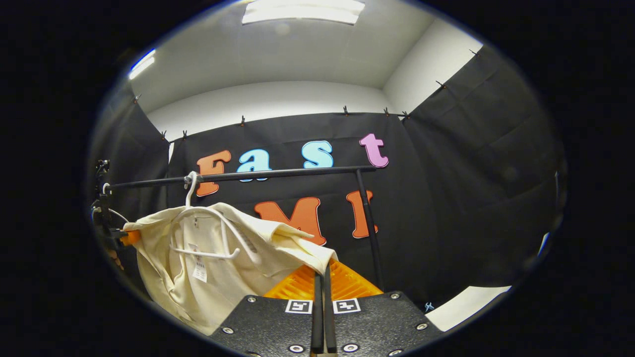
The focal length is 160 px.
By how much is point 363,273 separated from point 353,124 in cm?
134.5

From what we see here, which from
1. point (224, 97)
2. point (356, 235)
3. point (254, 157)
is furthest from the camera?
point (224, 97)

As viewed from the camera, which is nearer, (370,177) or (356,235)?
(356,235)

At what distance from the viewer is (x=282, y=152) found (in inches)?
43.08

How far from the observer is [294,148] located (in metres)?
1.12

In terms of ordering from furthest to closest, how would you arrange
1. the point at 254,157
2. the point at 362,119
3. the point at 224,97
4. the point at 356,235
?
the point at 224,97
the point at 362,119
the point at 254,157
the point at 356,235

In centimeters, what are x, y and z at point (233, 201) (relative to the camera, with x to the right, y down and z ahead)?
(-52.6, 13.1, 87.0)

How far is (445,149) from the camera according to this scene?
965 millimetres

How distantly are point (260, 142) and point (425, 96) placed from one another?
8.970ft

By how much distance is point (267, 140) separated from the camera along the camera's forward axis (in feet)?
3.71

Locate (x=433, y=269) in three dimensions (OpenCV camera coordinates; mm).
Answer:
(903, 784, 803)

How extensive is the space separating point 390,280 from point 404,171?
3.069 ft

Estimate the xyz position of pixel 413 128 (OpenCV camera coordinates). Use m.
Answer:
(0.951, -0.615, 1.286)

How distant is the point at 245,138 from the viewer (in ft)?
3.67

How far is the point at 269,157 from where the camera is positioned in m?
1.06

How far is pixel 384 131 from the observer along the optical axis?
1.31 m

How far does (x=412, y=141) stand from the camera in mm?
1278

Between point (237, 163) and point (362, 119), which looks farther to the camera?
point (362, 119)

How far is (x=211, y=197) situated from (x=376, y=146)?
1.32 metres

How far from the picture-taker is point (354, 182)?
3.403ft

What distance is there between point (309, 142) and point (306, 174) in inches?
32.23

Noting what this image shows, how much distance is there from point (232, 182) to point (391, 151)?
1.25 meters

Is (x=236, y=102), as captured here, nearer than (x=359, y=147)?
No
